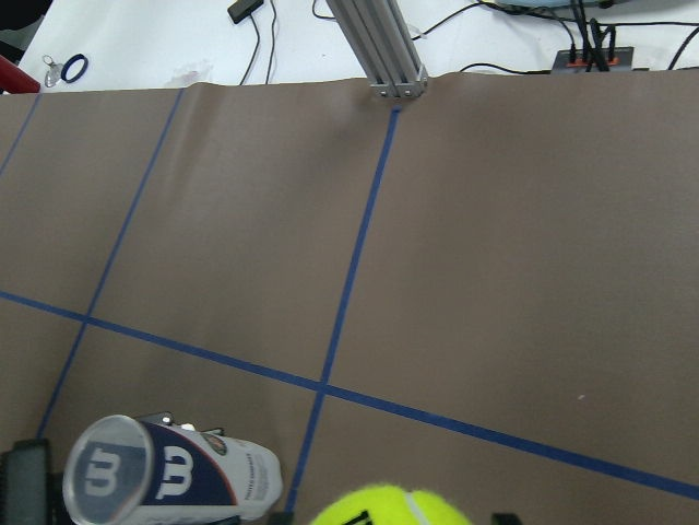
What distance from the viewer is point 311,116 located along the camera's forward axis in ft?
2.281

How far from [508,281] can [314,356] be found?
22.4 centimetres

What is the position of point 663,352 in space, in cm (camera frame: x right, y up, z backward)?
(26.9, -7.9, -43.1)

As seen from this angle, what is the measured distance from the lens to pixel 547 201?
1.703 ft

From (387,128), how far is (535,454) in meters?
0.405

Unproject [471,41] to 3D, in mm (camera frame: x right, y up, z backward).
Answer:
(185, 333, -764)

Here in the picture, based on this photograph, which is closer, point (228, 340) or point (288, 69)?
point (228, 340)

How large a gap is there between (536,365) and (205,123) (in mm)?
591

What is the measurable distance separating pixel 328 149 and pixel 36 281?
0.528m

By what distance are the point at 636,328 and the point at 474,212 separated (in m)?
0.192

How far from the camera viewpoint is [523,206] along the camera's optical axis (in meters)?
0.528

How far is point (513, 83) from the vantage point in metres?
0.585

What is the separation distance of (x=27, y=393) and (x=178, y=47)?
2.414 feet

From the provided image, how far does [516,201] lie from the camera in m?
0.533

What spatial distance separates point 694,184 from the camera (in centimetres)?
46.9

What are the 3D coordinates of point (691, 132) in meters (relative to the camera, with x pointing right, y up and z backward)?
(0.332, 0.124, -0.486)

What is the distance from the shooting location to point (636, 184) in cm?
49.0

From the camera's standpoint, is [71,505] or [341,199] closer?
[71,505]

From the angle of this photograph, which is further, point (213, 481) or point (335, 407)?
point (335, 407)

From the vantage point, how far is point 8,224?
895 mm

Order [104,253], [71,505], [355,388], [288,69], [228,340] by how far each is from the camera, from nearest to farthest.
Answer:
[71,505], [355,388], [228,340], [104,253], [288,69]

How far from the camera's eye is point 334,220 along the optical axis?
61.7 centimetres

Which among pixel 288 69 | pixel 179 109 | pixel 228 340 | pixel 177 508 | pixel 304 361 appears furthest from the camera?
pixel 288 69
